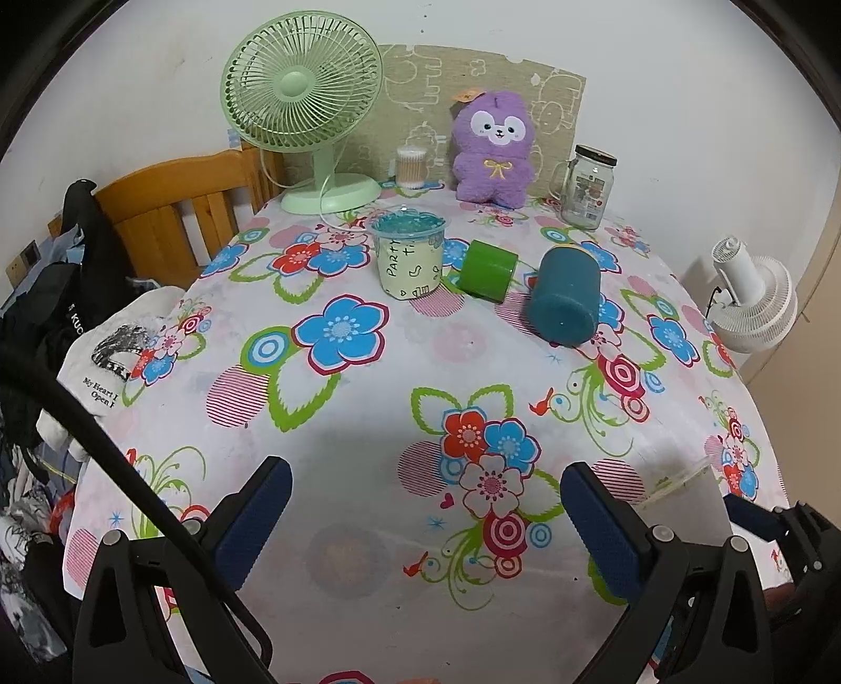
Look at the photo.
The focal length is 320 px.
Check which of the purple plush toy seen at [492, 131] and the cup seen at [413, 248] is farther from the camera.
purple plush toy

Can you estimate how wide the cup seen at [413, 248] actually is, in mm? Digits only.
61

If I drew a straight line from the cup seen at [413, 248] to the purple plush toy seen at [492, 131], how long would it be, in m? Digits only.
0.337

